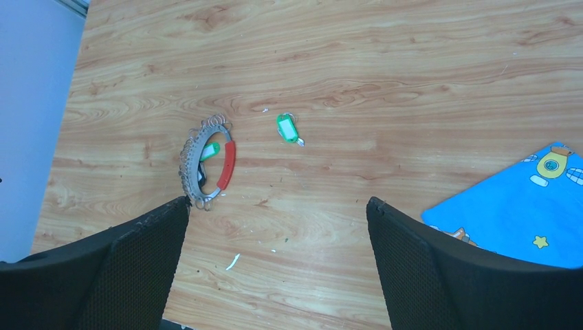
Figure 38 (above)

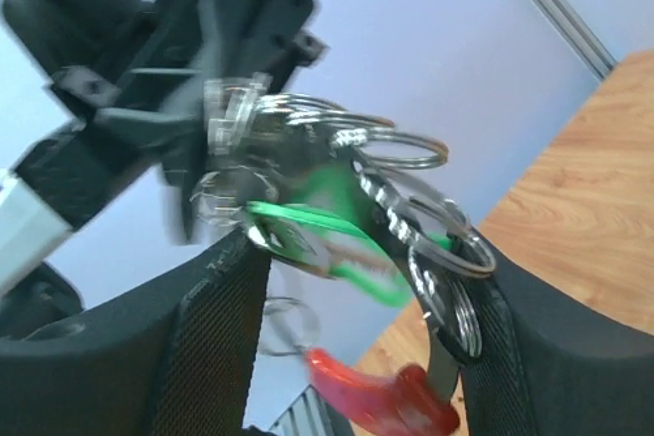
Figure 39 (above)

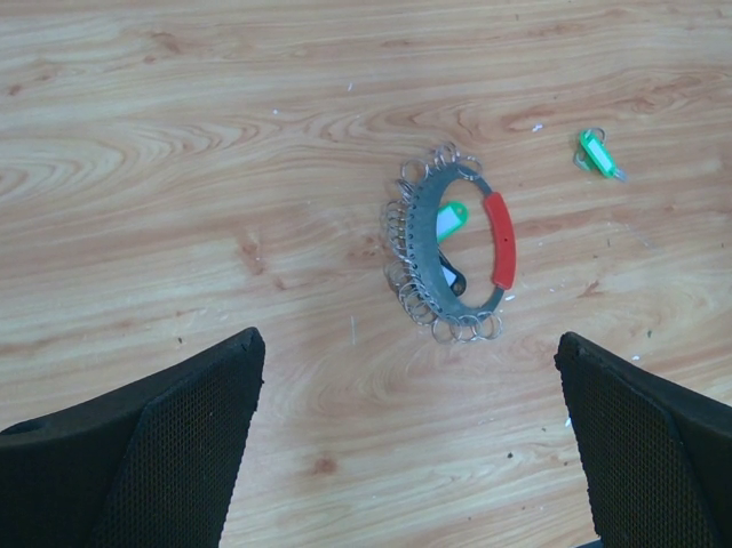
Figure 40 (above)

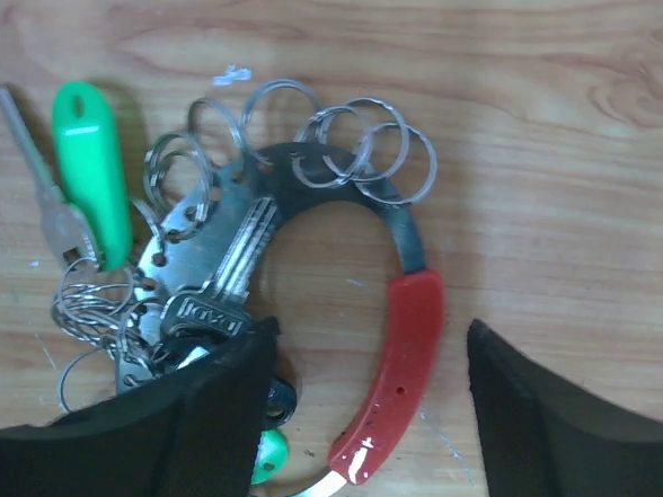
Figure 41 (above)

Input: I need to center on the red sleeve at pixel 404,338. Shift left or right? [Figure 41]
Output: Right.
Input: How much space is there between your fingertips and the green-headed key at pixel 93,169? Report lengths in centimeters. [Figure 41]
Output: 8.7 centimetres, roughly.
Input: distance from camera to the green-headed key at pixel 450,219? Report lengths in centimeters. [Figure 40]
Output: I'd estimate 40.5 centimetres.
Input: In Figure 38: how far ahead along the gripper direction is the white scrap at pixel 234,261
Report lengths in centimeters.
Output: 9.4 centimetres along the approach axis.
